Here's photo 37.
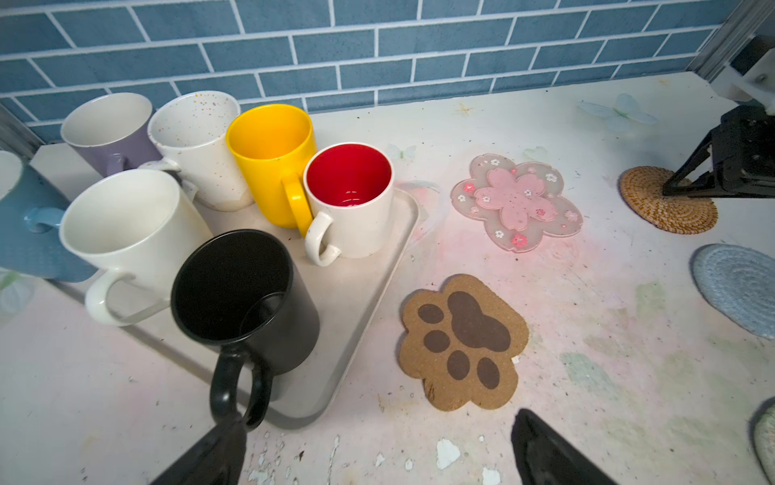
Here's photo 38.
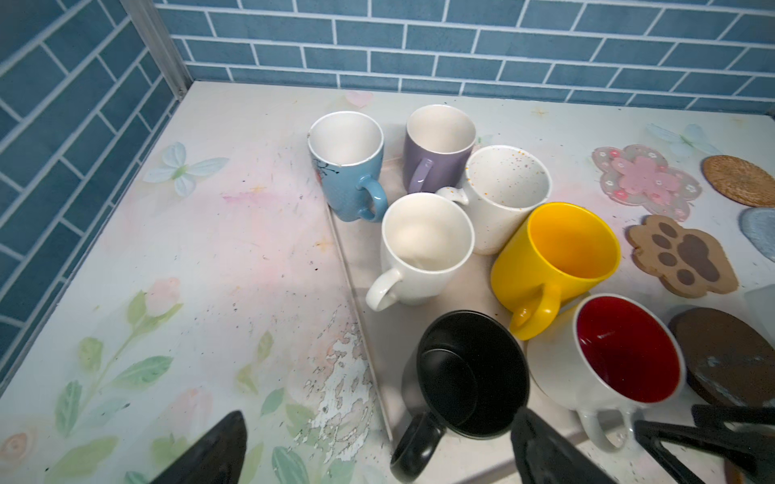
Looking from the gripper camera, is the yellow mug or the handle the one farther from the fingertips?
yellow mug
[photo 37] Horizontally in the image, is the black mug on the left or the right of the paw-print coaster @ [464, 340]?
left
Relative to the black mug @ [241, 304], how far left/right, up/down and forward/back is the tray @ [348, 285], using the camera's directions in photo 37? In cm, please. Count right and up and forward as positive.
9.7, 1.3, 3.3
